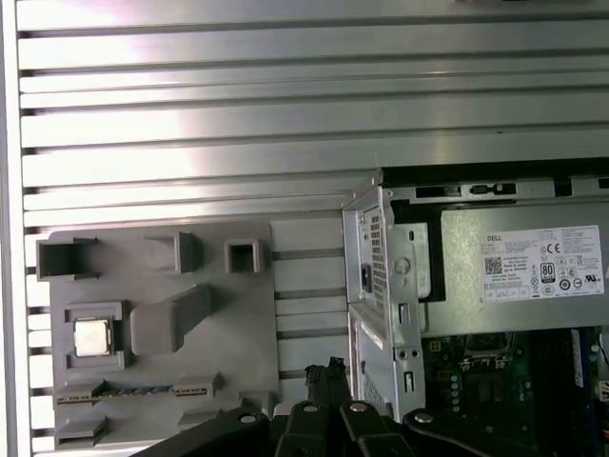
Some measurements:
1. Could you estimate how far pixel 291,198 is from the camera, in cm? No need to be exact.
38
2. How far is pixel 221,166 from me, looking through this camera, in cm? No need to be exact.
38
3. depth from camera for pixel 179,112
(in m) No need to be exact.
0.38
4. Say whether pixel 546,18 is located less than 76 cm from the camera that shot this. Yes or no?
yes
